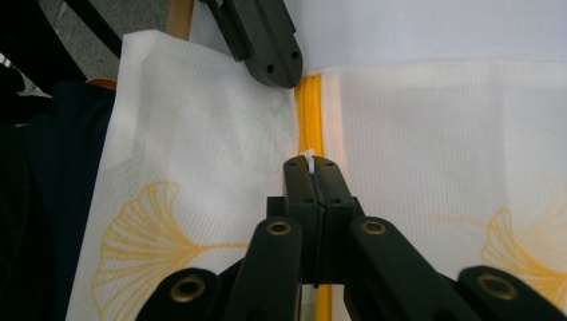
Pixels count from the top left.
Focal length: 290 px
Where in the image do you see a yellow zipper, and how far from the camera (in centimetres)? 308,114, 13.1 cm
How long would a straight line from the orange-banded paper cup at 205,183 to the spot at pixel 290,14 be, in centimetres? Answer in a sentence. There isn't an orange-banded paper cup in this view.
